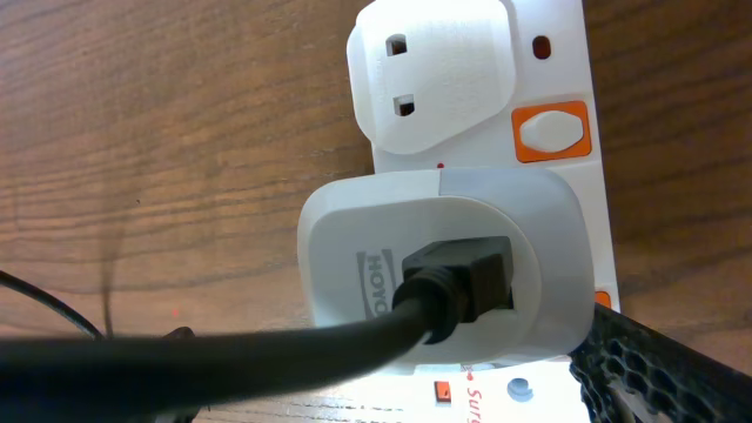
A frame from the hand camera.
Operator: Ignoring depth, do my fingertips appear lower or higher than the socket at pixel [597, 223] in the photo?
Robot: lower
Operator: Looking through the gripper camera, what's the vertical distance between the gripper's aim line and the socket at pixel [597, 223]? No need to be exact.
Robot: 2 centimeters up
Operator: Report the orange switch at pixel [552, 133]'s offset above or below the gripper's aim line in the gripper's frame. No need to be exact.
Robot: 5 centimeters up
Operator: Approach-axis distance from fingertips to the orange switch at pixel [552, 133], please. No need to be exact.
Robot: 3 centimeters
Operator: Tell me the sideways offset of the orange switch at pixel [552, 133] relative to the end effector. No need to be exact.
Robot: 5 centimeters to the right
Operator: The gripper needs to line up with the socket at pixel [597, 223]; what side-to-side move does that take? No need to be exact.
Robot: 6 centimeters to the right
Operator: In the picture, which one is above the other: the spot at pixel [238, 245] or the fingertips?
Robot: the spot at pixel [238, 245]
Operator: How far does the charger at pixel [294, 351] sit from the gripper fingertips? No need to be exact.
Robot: 7 centimeters
